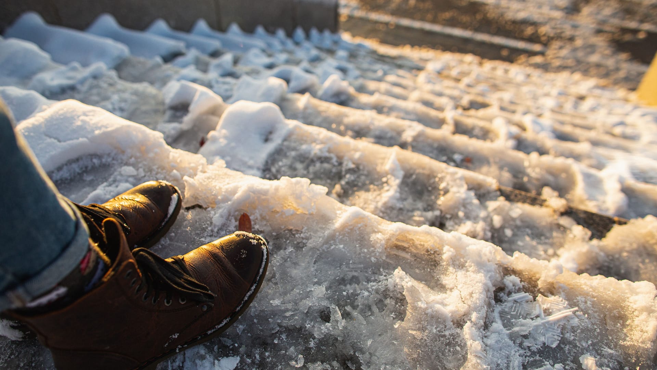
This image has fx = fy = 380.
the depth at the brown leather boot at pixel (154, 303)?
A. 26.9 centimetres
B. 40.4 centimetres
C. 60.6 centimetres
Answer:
B. 40.4 centimetres
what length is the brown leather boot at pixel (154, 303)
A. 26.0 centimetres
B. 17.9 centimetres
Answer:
A. 26.0 centimetres
